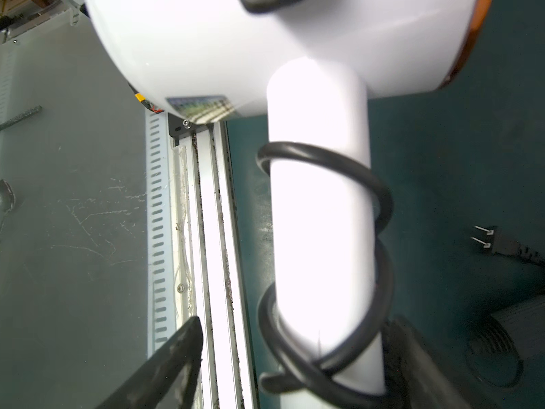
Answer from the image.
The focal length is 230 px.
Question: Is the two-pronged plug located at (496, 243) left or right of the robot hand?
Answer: From what I can see, right.

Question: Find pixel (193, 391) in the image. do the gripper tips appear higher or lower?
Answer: The gripper tips are higher in the image.

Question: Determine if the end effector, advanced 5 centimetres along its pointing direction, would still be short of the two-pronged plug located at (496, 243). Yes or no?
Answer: Yes

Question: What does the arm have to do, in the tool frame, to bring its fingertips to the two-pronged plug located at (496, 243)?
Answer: It's 20.1 centimetres to the right, 5.1 centimetres down and 12.4 centimetres forward.

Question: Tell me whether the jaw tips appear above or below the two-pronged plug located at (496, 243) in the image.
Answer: In the image, the jaw tips are below the two-pronged plug located at (496, 243).

